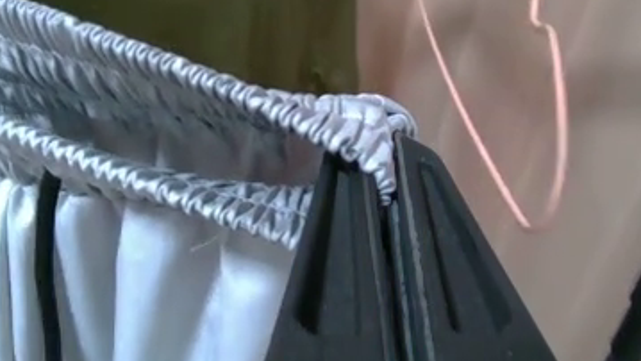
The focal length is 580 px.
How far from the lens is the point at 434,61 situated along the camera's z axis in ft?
2.085

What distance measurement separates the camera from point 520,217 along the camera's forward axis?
665 millimetres

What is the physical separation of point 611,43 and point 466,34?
0.142 m

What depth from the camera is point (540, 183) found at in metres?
0.652

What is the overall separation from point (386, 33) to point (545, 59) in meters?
0.171

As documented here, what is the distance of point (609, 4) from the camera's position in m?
0.545

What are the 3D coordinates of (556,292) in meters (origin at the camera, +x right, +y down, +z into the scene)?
(0.290, 0.137, 0.704)

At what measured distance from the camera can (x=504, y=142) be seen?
2.121ft

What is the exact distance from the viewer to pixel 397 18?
0.630 meters

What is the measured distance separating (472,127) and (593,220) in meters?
0.174

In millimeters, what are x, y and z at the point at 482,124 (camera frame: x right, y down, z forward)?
(183, -63, 647)

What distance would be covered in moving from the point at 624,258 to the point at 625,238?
0.084 ft

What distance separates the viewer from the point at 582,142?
24.13 inches

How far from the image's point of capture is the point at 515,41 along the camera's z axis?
1.951 ft

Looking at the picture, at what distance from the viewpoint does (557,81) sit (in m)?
0.596

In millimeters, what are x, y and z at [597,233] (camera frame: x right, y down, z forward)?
(316, 60, 652)
